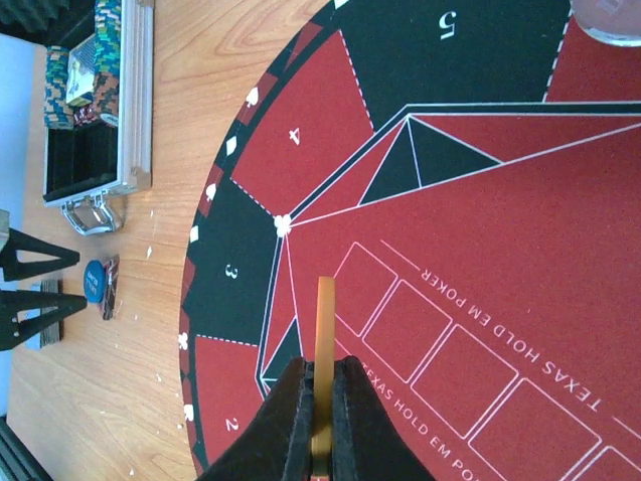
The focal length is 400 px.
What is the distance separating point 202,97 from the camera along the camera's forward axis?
344 millimetres

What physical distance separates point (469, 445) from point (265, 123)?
0.787 feet

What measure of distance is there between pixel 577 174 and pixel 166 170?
33.4cm

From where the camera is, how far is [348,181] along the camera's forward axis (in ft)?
0.791

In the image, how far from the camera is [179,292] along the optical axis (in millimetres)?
355

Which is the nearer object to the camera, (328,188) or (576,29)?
(576,29)

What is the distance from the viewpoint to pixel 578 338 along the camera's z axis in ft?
0.542

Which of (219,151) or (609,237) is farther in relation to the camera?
(219,151)

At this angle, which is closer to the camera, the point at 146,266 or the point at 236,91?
the point at 236,91

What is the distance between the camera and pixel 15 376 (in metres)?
0.639

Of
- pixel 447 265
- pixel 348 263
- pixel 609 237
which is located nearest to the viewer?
pixel 609 237

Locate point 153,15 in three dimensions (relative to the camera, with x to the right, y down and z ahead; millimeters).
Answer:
(-174, -234, 404)

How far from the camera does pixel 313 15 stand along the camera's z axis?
26.8 cm

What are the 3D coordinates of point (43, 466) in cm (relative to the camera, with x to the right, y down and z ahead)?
(-38.4, 31.4, 54.3)

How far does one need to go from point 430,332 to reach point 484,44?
14.8 cm

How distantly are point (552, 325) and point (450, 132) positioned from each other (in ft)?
0.343

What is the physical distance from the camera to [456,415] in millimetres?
196

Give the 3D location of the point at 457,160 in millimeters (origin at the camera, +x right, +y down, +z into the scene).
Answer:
(70, -41, 200)

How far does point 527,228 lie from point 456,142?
56mm

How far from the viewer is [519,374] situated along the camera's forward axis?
179 millimetres

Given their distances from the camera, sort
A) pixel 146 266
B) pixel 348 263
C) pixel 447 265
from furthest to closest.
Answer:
pixel 146 266 > pixel 348 263 > pixel 447 265

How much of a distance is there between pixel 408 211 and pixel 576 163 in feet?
0.264

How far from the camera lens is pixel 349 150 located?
242 millimetres
